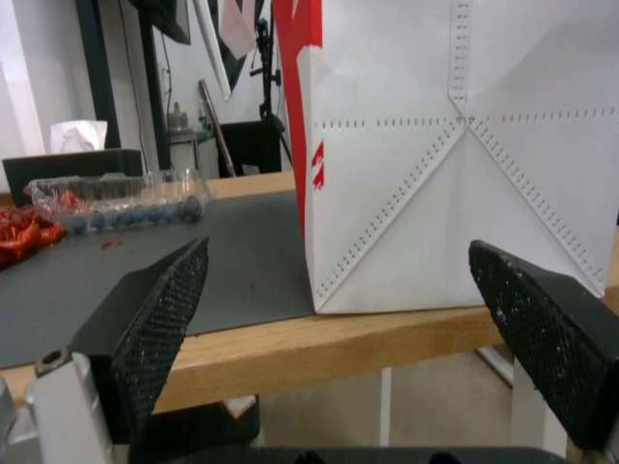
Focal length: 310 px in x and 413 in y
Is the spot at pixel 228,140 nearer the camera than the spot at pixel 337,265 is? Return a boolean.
false
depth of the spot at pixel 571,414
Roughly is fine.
3 inches
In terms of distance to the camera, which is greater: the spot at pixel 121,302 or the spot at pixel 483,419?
the spot at pixel 483,419
